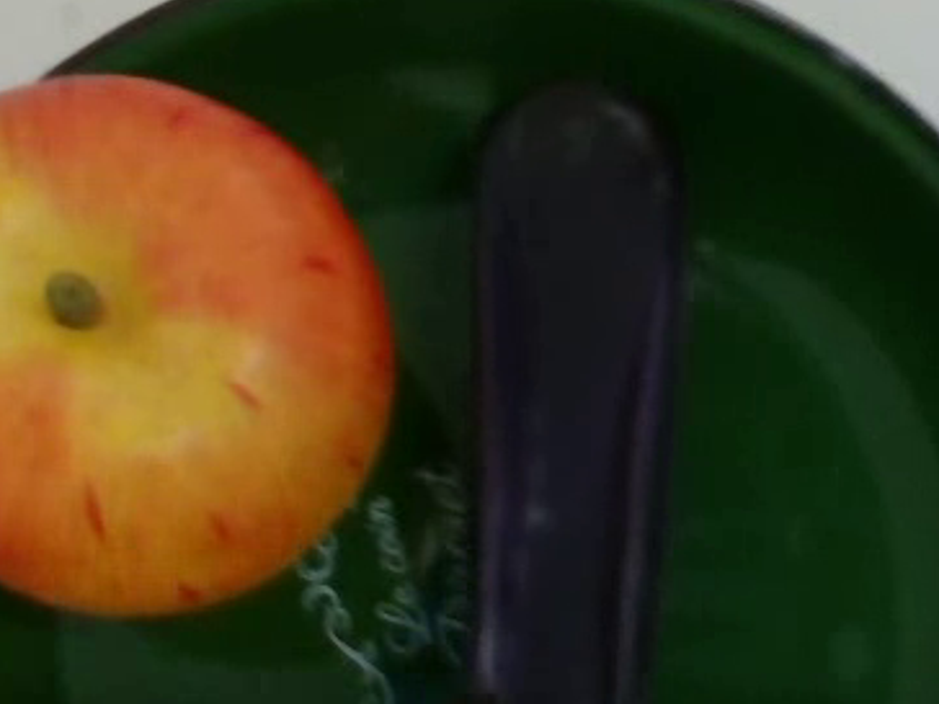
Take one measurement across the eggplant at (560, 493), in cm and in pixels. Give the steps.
Actual span ≈ 3.1 cm
Edge pixels: (478, 493), (666, 493)
Span in pixels = 666 - 478 = 188 px
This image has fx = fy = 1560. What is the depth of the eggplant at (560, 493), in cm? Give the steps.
Distance = focal length · actual span / span in pixels = 1560 · 3.1 / 188 = 25.7 cm
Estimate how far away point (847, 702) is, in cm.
27.3
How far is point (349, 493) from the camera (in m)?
0.248
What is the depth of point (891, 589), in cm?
27.6
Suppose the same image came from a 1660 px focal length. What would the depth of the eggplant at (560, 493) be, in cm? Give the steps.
Distance = focal length · actual span / span in pixels = 1660 · 3.1 / 188 = 27.4 cm
